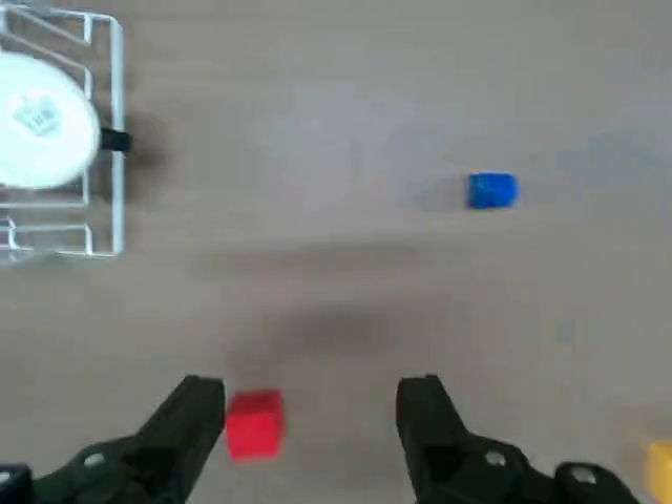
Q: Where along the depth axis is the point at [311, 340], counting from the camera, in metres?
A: 0.437 metres
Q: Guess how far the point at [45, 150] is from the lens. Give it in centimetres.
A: 28.8 centimetres
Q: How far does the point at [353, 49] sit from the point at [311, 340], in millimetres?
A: 299 millimetres
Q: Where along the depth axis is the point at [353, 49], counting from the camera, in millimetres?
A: 396 millimetres
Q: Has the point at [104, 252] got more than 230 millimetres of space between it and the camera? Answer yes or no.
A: yes
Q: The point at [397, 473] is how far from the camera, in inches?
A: 18.1 inches
